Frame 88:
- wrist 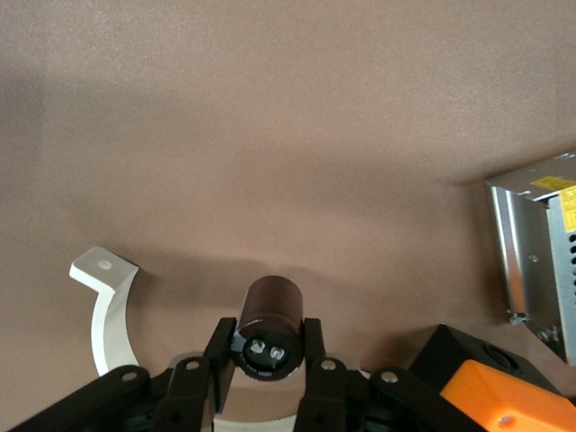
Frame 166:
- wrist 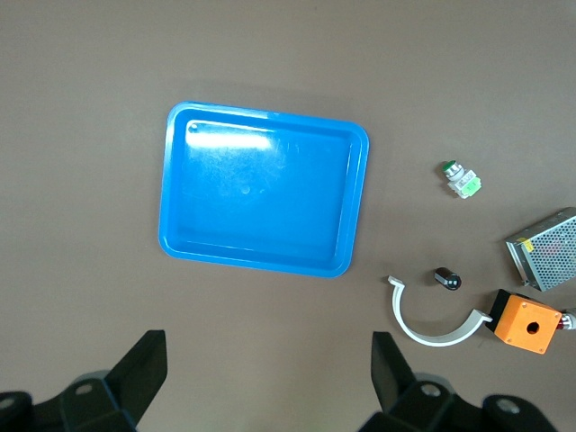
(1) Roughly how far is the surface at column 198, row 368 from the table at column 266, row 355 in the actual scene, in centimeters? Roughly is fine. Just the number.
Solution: 13
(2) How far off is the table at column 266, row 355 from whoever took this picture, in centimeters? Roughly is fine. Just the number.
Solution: 66
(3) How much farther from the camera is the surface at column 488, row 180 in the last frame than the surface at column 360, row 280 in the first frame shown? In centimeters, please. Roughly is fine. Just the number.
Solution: 40
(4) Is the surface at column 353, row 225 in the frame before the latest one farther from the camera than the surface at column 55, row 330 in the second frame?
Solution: No.
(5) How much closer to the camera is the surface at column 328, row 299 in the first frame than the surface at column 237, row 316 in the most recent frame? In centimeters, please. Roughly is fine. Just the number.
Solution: 44
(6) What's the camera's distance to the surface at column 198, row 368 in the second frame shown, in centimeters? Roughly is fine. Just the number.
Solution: 66
